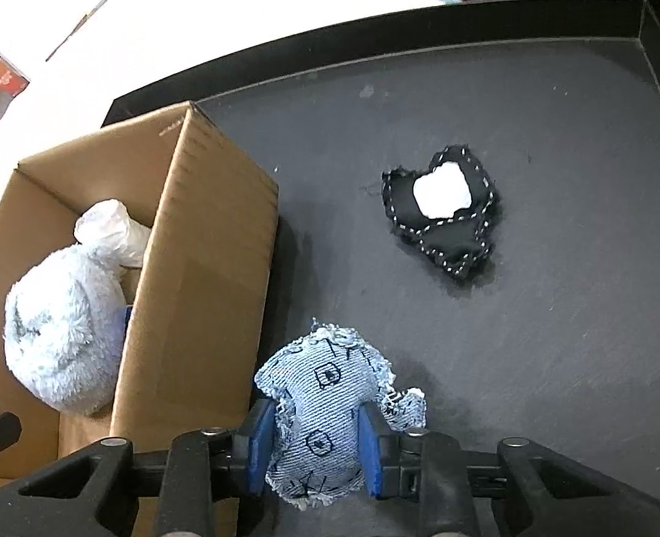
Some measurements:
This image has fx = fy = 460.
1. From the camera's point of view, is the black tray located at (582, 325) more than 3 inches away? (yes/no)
Yes.
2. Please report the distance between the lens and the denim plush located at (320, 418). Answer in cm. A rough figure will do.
13 centimeters.
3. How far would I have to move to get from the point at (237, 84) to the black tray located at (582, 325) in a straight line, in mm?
289 millimeters.
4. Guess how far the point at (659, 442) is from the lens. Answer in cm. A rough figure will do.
15 centimeters.
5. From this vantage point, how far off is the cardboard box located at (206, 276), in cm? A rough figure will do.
19 centimeters.
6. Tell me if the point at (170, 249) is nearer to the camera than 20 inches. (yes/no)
Yes.
